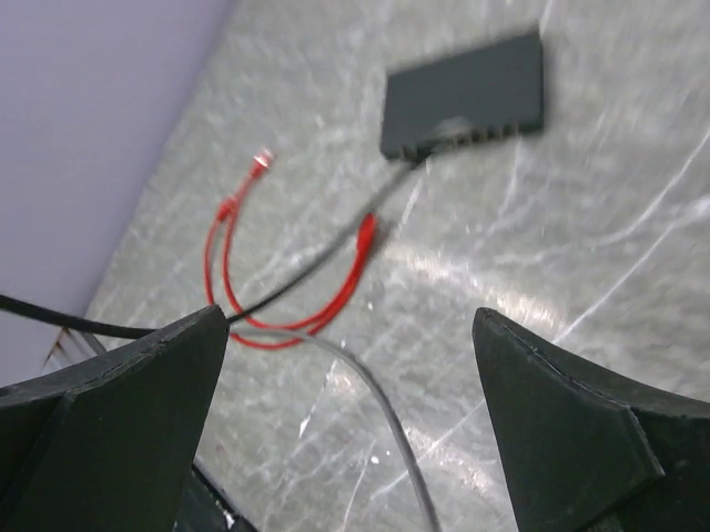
depth gap the spot at (417, 358) vs the spot at (614, 213): 5.5 centimeters
measured depth of the switch at (466, 95): 41.7 centimeters
the spot at (632, 45) depth: 37.0 centimeters
the spot at (24, 62) z distance from camera: 60.4 centimeters
camera range to the spot at (490, 321): 13.3 centimeters
